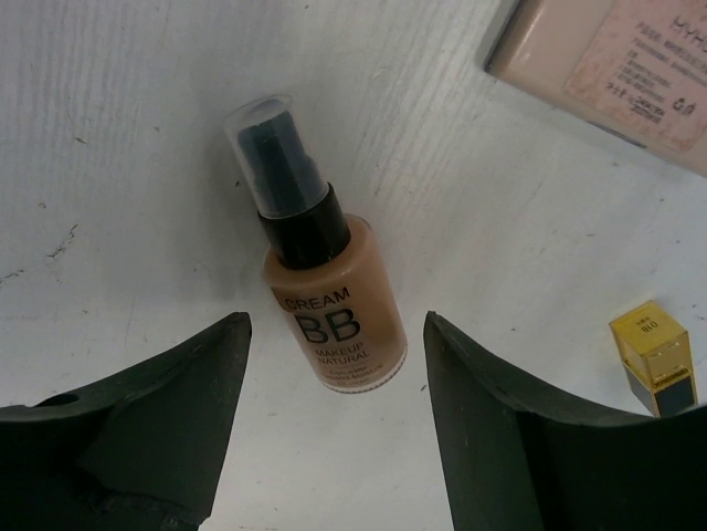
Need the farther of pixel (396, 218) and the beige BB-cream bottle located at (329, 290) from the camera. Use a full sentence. Of pixel (396, 218) and the beige BB-cream bottle located at (329, 290), the more remote from the camera is pixel (396, 218).
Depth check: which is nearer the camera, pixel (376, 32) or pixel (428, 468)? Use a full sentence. In the depth comparison of pixel (376, 32) and pixel (428, 468), the closer one is pixel (376, 32).
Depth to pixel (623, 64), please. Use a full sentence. Along the camera's viewing axis, pixel (623, 64) is 12.6 centimeters out.
